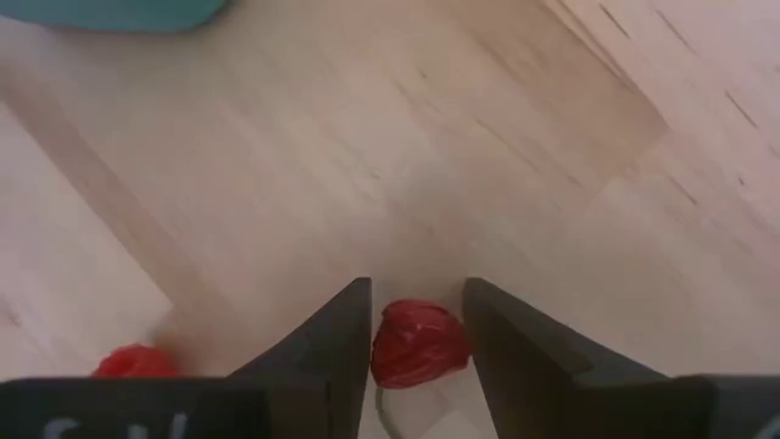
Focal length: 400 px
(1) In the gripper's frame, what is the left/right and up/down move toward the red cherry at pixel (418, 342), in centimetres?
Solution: 0.3 centimetres left, 0.6 centimetres down
